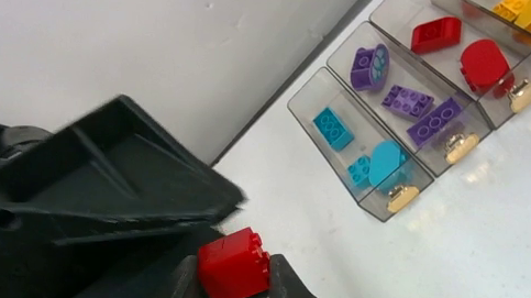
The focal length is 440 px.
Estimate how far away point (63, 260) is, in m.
0.19
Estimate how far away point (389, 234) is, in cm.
52.0
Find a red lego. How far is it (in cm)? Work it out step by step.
Position in the image: (437, 34)
Edges: (431, 21), (440, 49)
Apparent span = sqrt((440 - 431)^2 + (49 - 21)^2) = 29 px
True span: about 3.9 cm
Depth = focal length * true span / apparent span = 440 * 3.9 / 29 = 59.2 cm
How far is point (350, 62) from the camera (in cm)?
63.6
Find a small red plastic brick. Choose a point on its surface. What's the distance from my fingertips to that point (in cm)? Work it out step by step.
Where the fingertips would meet: pixel (236, 264), depth: about 14.9 cm
Small red plastic brick: pixel (233, 264), depth: about 13.5 cm
Ahead = object depth - fingertip depth = 13.5 - 14.9 = -1.4 cm
Right of the fingertips: about 0.0 cm
Down from the fingertips: about -0.2 cm
Total distance = sqrt(ahead^2 + right^2 + down^2) = sqrt((-1.4)^2 + 0.0^2 + (-0.2)^2) = 1.4 cm
